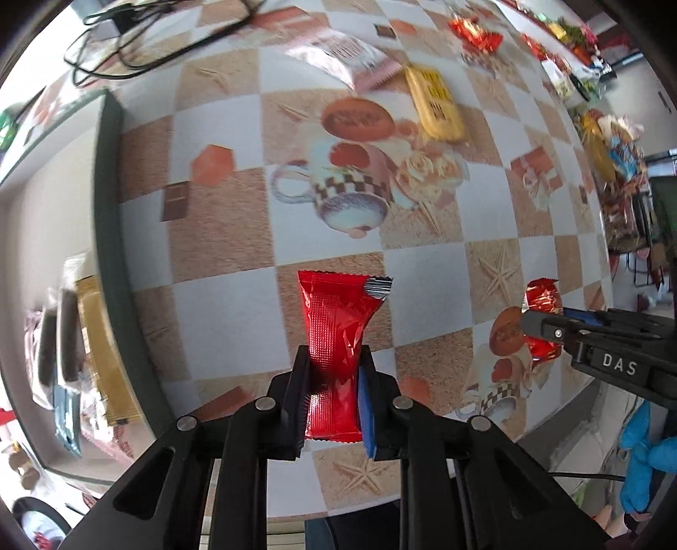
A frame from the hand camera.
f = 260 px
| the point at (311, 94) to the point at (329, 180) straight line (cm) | 7 |
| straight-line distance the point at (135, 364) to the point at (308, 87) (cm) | 23 |
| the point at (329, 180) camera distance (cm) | 15 |
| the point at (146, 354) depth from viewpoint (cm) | 14 |
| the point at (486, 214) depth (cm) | 17 |
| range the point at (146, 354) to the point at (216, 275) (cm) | 7 |
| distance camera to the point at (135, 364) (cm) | 13 |
